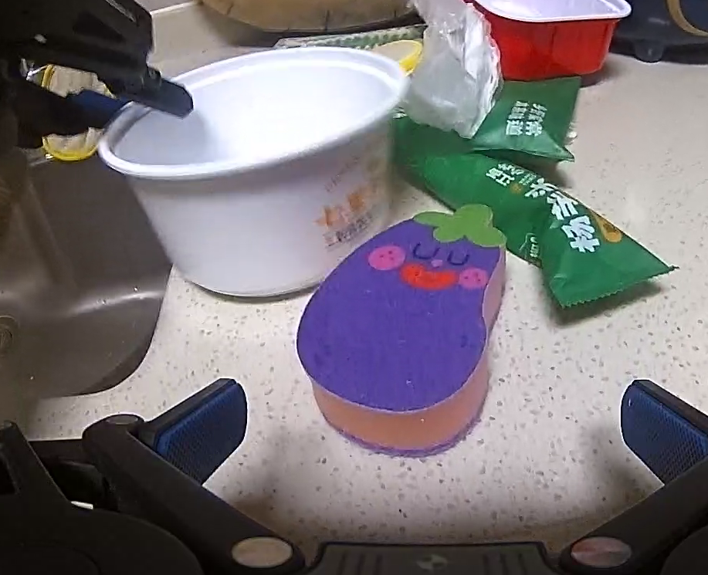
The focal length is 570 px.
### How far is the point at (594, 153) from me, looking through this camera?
Its depth is about 316 mm.

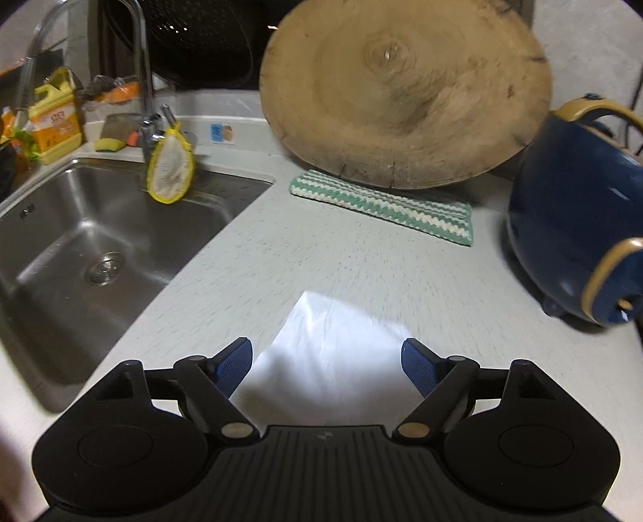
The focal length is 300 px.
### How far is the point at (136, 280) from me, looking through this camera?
Its depth is about 524 mm.

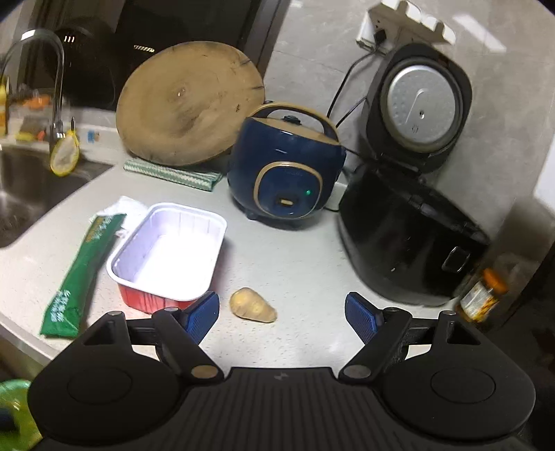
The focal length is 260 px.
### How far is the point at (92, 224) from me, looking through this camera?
Its depth is about 304 mm.

